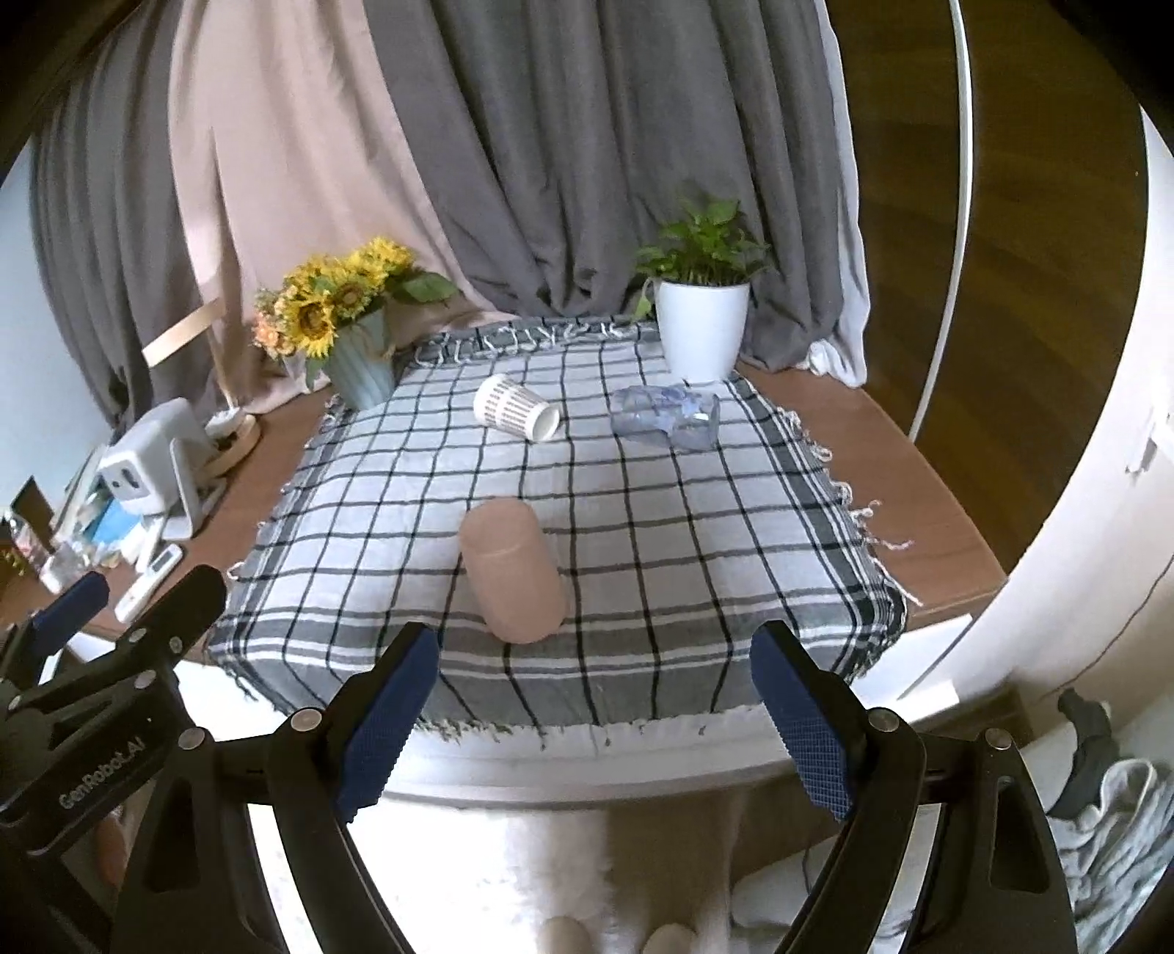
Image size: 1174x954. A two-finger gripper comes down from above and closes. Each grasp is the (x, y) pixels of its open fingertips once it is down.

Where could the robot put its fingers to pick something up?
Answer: [[454, 575], [558, 540]]

